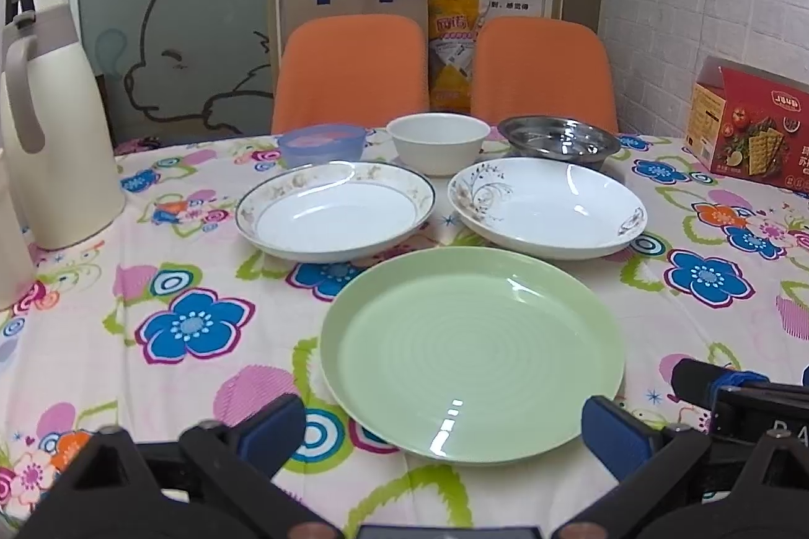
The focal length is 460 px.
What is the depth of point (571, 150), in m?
0.538
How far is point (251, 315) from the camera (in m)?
0.305
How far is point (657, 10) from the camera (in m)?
0.991
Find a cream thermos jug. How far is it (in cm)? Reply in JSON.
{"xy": [72, 193], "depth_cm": 35.3}
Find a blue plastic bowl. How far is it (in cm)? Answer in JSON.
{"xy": [334, 148], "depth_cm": 45.6}
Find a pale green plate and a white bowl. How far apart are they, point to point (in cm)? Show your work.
Pale green plate: at (465, 355), depth ≈ 28.3 cm
White bowl: at (444, 148), depth ≈ 45.9 cm
Offset in the image plane ≈ 18.5 cm
Depth offset = 45.9 - 28.3 = 17.6 cm
Total distance = sqrt(offset in the image plane^2 + depth offset^2) = sqrt(18.5^2 + 17.6^2) = 25.5 cm
